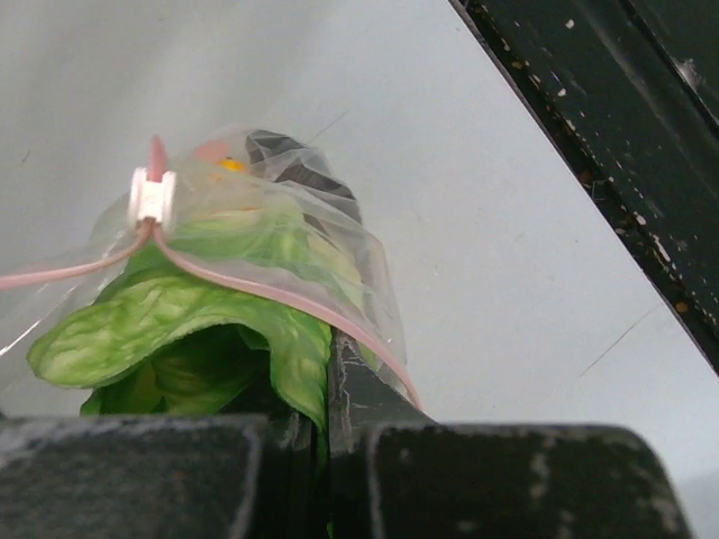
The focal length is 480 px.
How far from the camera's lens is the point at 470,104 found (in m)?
0.330

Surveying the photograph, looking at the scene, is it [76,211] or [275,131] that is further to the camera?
[76,211]

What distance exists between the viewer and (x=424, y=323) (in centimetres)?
38.9

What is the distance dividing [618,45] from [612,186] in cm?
8.4

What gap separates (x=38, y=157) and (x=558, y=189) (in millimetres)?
473

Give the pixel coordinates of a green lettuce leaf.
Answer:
[188,326]

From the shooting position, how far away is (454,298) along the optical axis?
1.232ft

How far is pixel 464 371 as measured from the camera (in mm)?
392

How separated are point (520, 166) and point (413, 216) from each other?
8.1cm

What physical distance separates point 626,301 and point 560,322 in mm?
45

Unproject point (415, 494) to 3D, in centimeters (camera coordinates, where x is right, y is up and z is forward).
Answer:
(0.4, -1.4, 3.1)

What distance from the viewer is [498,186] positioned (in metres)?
0.341

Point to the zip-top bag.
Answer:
[329, 241]

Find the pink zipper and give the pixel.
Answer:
(289,297)

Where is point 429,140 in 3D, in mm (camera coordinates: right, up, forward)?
(49, 91, 345)

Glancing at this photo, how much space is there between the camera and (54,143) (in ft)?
1.466

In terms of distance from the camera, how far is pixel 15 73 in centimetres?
43.5

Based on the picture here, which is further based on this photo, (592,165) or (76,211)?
(76,211)

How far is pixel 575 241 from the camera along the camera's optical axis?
337 millimetres

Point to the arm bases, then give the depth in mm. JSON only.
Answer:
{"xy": [706, 168], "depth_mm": 300}

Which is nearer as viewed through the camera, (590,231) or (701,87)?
(701,87)
